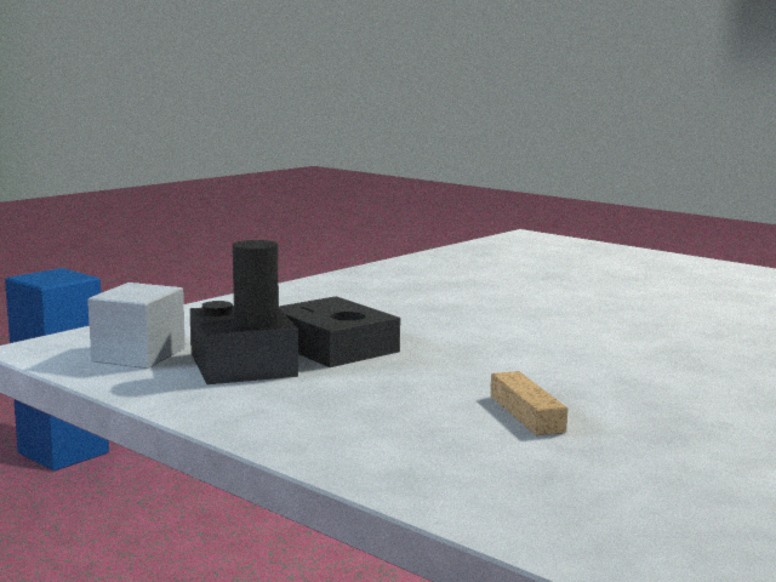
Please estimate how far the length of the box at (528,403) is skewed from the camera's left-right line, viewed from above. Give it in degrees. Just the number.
74

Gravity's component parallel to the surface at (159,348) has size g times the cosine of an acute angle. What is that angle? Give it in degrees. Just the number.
0

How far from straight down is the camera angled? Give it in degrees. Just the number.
76

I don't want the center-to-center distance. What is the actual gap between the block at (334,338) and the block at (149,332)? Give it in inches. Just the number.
3.0

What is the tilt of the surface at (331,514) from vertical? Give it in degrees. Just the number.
0

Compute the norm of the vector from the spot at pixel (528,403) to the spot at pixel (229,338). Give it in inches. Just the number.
9.6

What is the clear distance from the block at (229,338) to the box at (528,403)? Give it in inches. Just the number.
6.3

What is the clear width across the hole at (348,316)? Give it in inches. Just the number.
1.2

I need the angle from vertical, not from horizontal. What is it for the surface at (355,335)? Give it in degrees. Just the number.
0

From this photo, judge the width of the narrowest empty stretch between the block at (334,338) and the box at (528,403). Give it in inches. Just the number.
5.2

